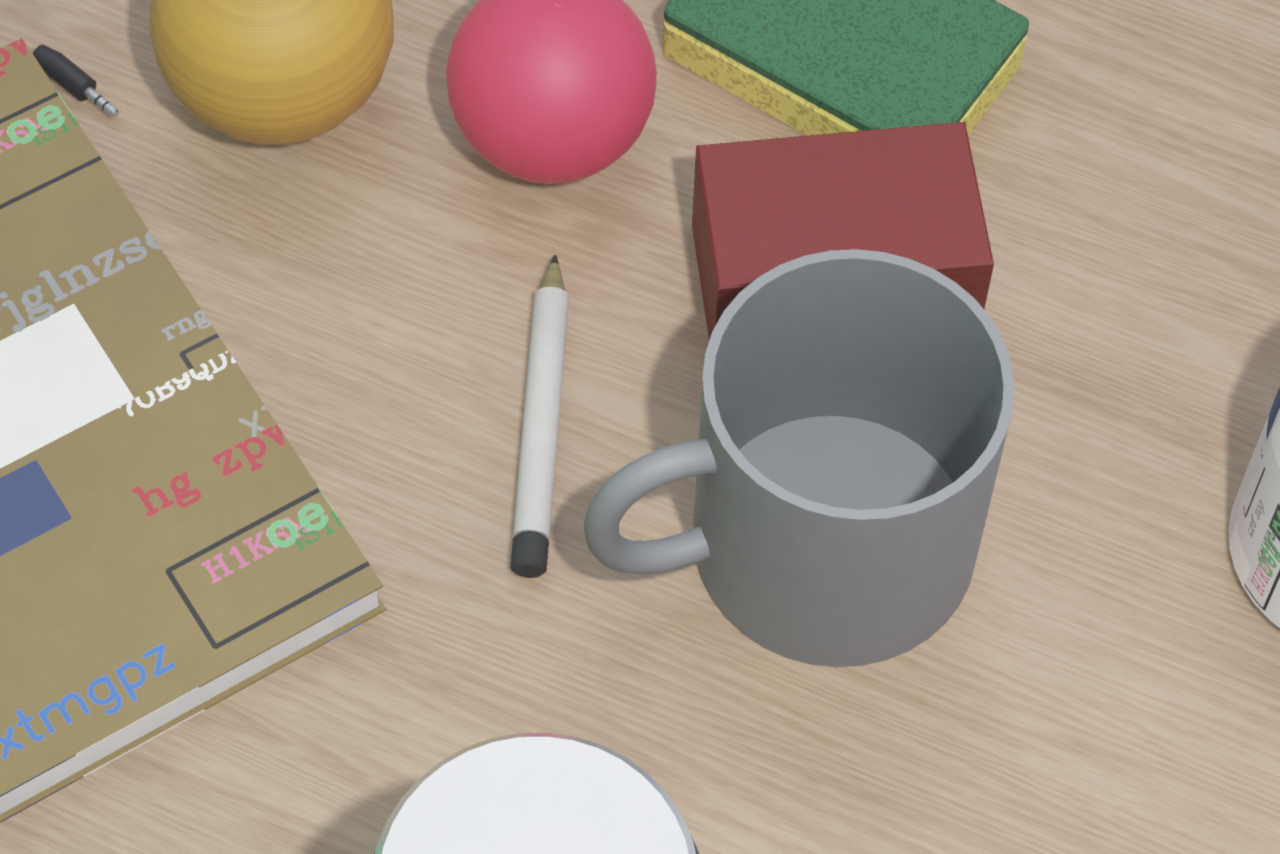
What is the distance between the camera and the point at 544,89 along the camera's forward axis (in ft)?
3.143

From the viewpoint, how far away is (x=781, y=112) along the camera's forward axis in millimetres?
1018

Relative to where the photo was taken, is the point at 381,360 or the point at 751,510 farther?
the point at 381,360

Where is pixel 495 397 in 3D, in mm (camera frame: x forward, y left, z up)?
(972, 45, 9)

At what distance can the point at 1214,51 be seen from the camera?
104.1cm

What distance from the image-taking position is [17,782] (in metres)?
0.889

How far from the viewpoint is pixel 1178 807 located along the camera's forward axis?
2.980ft

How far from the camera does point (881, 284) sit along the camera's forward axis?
897 mm

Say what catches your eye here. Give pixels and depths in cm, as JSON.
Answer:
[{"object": "ball", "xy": [551, 85], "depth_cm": 95.8}, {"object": "plug", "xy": [72, 78], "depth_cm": 101.8}]

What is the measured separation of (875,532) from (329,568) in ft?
0.563

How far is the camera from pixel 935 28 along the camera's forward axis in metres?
1.012

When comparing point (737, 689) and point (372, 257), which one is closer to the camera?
point (737, 689)

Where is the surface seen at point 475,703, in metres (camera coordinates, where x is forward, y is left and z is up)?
(0.921, 0.048, -0.081)

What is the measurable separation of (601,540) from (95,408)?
17.0cm

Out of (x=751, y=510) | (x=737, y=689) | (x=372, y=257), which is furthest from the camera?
(x=372, y=257)

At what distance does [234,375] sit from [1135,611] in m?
0.282

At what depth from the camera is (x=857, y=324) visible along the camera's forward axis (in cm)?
91.8

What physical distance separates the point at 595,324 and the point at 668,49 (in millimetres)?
105
